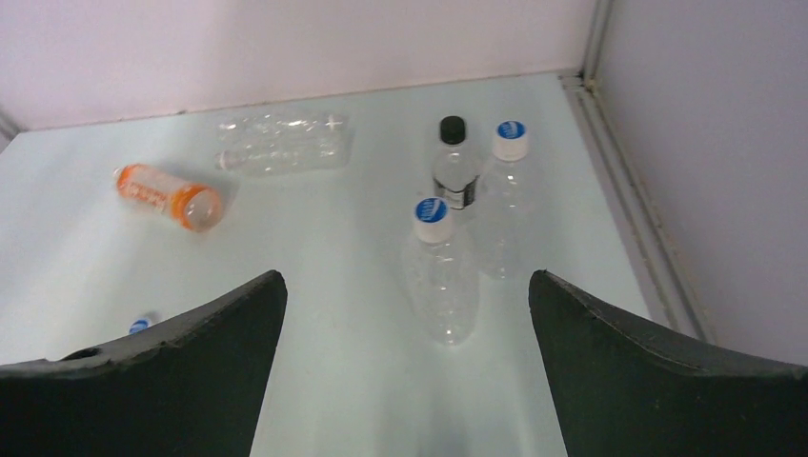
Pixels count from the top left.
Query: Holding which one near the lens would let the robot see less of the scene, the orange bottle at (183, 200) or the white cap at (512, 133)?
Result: the orange bottle
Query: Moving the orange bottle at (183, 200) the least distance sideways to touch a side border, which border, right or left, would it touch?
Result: left
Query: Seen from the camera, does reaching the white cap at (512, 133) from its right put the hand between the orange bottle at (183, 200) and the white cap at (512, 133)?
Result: no
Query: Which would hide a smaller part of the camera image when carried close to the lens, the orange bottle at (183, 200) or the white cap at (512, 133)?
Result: the white cap
